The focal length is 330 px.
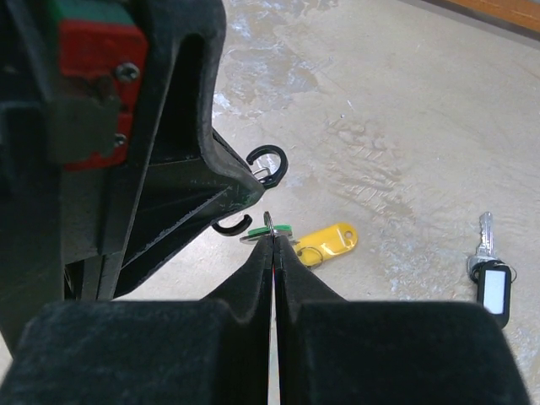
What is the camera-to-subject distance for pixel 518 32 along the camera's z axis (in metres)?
0.27

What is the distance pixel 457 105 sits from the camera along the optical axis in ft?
0.87

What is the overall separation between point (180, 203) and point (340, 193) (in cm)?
16.7

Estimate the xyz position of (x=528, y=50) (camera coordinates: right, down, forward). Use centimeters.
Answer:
(20.8, -12.9, 27.0)

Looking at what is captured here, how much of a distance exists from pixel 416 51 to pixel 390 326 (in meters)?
0.30

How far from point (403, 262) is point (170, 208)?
190mm

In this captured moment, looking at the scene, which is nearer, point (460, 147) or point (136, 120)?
point (136, 120)

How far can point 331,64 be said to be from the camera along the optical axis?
0.28 meters

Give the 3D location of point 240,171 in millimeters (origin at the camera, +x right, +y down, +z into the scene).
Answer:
(-12, -13, 119)

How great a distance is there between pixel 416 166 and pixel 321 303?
248mm

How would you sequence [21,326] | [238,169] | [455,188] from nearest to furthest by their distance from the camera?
[21,326] → [238,169] → [455,188]

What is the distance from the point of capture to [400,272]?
241 mm

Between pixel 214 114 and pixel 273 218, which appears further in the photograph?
pixel 214 114

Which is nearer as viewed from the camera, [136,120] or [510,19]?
[136,120]

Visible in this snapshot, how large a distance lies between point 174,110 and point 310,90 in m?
0.23

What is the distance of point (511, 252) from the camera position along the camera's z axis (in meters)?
0.24

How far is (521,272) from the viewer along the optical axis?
0.23 meters

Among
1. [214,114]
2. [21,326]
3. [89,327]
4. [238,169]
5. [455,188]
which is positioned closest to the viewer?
[89,327]

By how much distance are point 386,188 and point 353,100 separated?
0.08 meters

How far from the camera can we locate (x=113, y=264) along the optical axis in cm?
8.3

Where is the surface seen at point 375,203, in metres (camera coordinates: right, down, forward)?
(0.076, -0.002, 0.253)

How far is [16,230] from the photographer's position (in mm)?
42

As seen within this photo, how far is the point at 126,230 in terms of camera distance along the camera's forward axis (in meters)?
0.06
